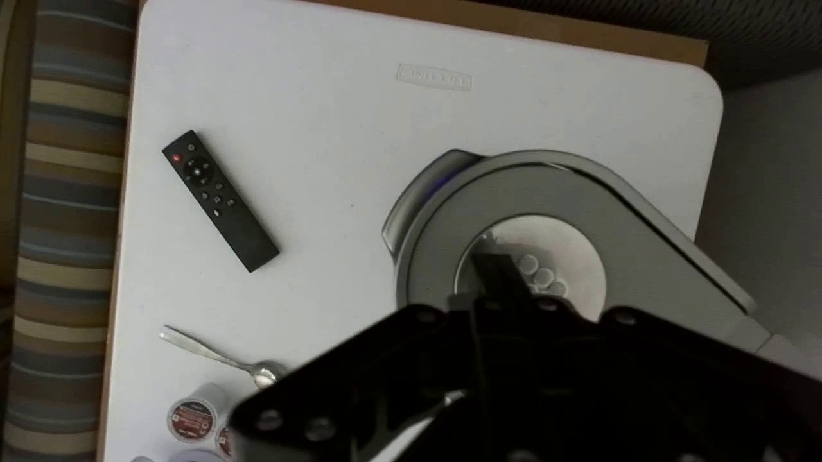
- Figure out the length of the remote. I need it in m. Round it.
- Looks like 0.15 m.
- How far away from the viewer does the remote sit, in m? Round it.
- 0.48 m.
- Judging by the image, how wide do you think the remote is, in m? Round it.
- Looks like 0.04 m.
- distance camera the handle at (172, 335)
I need it in m. Round it.
- 0.51 m or so.
